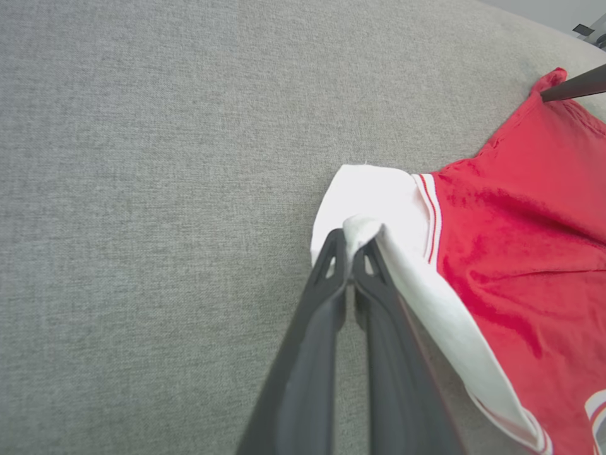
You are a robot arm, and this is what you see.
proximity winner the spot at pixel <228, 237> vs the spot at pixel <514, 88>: The spot at pixel <228, 237>
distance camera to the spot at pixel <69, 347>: 13.3cm
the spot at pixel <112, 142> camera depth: 15.8cm
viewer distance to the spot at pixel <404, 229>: 18.0cm
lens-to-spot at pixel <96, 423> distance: 12.9cm
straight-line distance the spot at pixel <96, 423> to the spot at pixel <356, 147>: 18.6cm
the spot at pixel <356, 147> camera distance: 19.5cm
